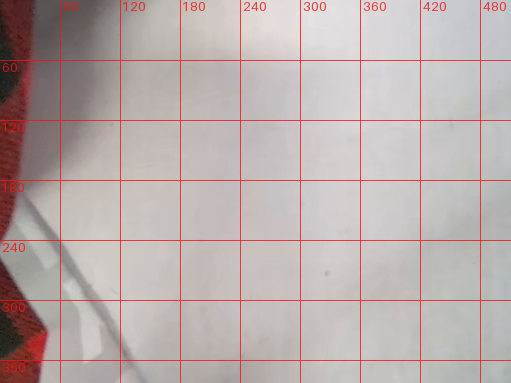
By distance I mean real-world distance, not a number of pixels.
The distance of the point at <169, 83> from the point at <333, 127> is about four centimetres.
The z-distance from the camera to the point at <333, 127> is eleven centimetres.
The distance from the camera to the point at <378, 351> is ten centimetres.
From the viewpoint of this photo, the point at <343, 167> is ten centimetres away.
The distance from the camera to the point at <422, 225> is eleven centimetres.
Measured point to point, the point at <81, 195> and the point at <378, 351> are seven centimetres apart.
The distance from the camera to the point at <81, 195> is ten centimetres.
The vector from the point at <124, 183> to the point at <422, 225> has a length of seven centimetres.
